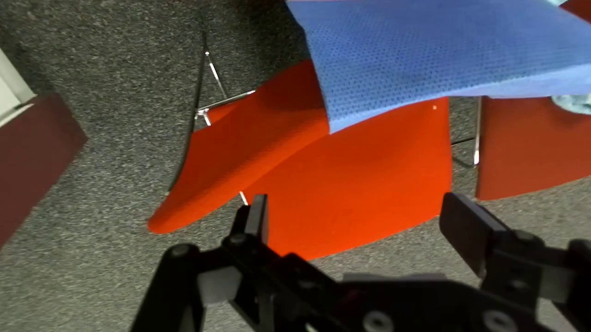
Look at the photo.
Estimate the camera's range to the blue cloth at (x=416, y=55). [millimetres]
It's roughly 228 mm from the lens.
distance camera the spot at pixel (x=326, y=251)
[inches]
Close to 29.0 in.
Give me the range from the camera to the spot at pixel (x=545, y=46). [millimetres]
About 226 mm from the camera.
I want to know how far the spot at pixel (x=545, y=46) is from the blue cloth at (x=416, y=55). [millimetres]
~92 mm
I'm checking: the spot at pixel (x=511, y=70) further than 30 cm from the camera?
no
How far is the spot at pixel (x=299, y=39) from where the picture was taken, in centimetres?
91.2 cm or so.
